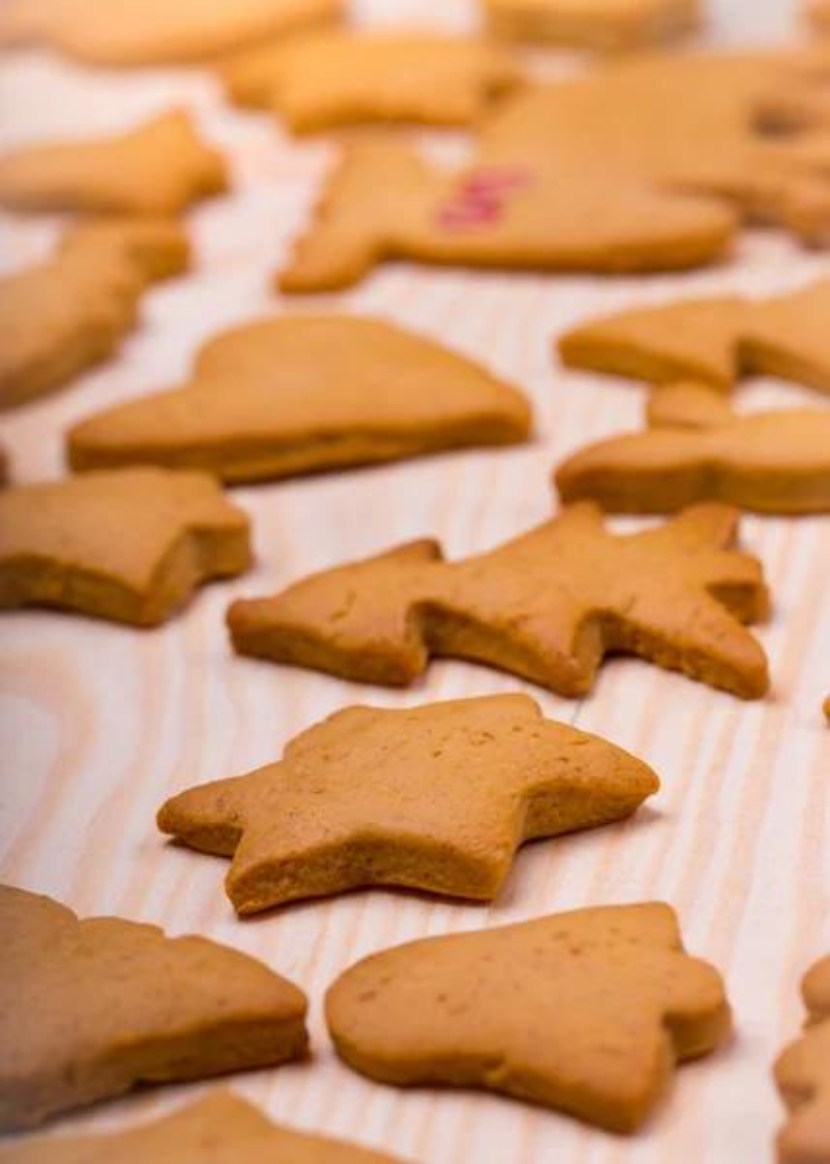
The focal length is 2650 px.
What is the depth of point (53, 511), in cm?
42.6
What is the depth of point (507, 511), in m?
0.443
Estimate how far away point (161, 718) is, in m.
0.392
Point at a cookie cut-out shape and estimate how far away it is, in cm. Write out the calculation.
Pixel: (530, 608)
Edges: (231, 623), (766, 596)
Apparent size = √((766 - 231)² + (623 - 596)²) = 536 px
Real size ≈ 8.0 cm
Distance from the camera = focal length × real size / apparent size = 2650 × 8.0 / 536 = 39.6 cm
